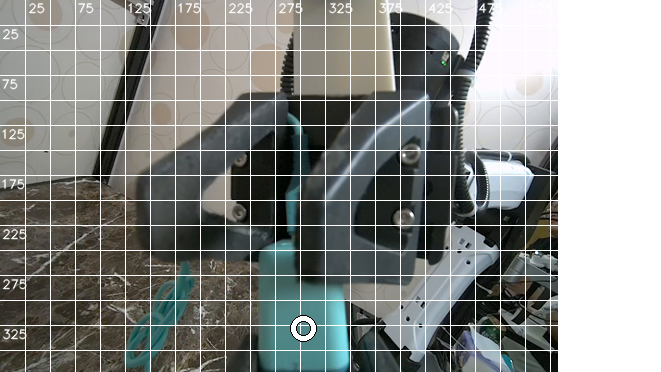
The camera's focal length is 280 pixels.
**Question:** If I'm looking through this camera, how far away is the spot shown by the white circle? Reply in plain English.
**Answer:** It's about 8.0 cm away.

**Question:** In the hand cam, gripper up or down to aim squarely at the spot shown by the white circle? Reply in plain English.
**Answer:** Up, in the image.

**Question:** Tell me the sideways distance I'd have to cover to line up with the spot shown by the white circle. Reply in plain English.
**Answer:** About 0.1 cm to the left, I think.

